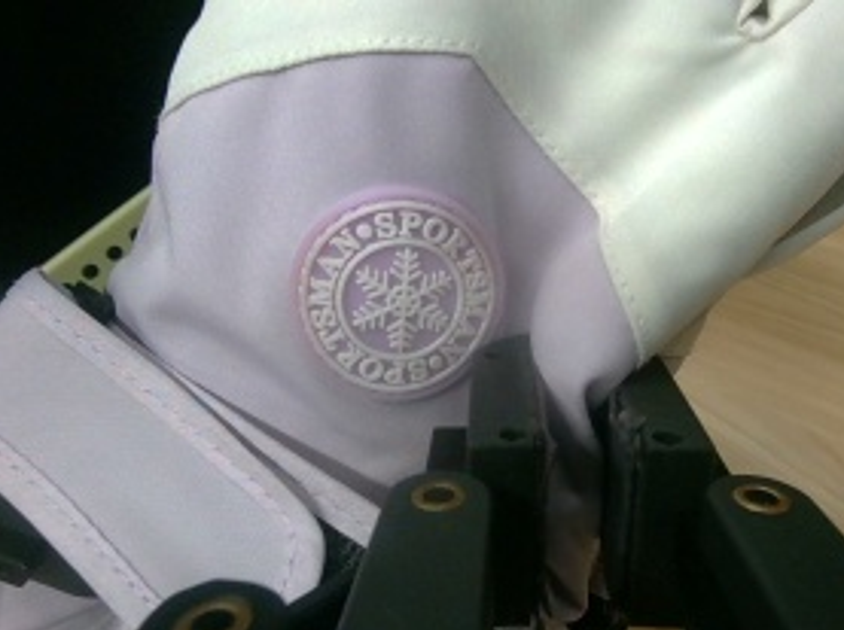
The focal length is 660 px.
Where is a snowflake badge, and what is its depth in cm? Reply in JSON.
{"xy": [400, 302], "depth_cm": 9.1}
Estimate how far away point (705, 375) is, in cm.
28.9
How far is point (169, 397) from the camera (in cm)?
9.5
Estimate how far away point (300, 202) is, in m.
0.087
